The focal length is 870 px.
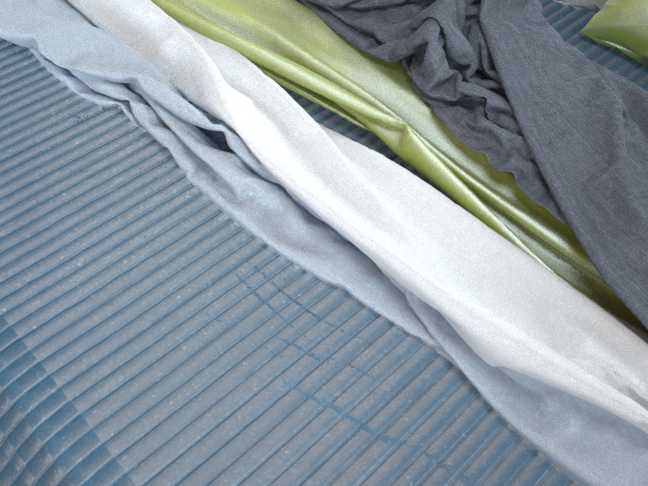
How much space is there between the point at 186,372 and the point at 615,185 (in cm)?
74

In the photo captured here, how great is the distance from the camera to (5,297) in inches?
54.1

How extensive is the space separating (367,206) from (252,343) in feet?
1.02

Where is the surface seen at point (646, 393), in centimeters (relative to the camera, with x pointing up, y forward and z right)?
(-19, 129, 43)

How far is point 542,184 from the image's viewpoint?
4.97ft

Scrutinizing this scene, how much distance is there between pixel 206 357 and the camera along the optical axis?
4.42ft

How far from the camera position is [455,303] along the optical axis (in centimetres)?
133

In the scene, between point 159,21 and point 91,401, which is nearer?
point 91,401

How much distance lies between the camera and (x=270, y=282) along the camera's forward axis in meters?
1.45

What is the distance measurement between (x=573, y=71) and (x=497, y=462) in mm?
760

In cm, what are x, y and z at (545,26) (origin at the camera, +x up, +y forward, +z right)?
(44, 178, 46)

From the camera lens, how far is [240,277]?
57.1 inches

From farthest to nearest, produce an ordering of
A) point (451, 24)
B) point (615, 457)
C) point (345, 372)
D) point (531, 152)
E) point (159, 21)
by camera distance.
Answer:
1. point (159, 21)
2. point (451, 24)
3. point (531, 152)
4. point (345, 372)
5. point (615, 457)

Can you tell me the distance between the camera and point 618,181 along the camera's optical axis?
4.80 ft

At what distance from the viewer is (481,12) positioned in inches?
66.7

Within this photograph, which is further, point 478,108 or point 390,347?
point 478,108

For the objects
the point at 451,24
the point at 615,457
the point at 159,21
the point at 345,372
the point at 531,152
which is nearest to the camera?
the point at 615,457

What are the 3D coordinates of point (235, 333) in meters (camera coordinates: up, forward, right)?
(-0.13, 1.38, -0.13)

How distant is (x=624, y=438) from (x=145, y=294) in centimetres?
71

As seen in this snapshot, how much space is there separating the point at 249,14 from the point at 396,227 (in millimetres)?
604

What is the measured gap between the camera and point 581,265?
147cm

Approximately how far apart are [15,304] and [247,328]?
0.36 meters

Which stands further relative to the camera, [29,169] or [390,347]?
[29,169]
